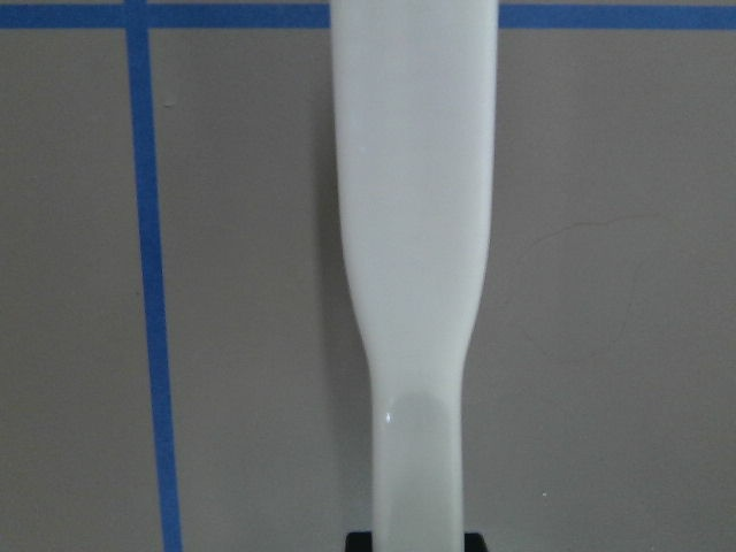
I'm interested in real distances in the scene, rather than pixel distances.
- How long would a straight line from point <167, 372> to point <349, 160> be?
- That's roughly 18.9cm.
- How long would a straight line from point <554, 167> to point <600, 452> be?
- That's roughly 15.0cm.
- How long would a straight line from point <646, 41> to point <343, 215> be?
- That's roughly 19.4cm.
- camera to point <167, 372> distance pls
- Maybe 26.6cm.
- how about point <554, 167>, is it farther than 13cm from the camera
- Yep.
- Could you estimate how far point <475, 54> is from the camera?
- The depth is 11.8cm.
